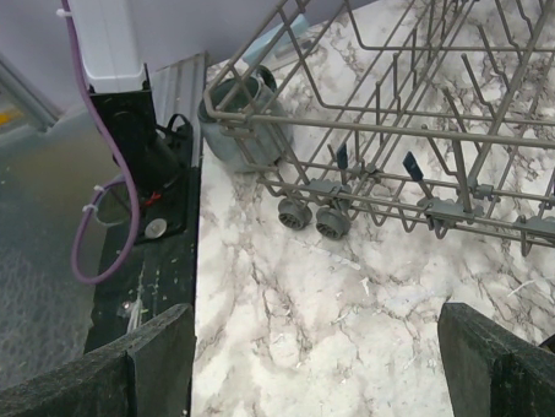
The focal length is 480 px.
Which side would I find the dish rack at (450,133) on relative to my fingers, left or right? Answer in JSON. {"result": "right"}
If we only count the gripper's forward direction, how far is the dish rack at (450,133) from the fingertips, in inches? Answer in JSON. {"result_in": 6.0}
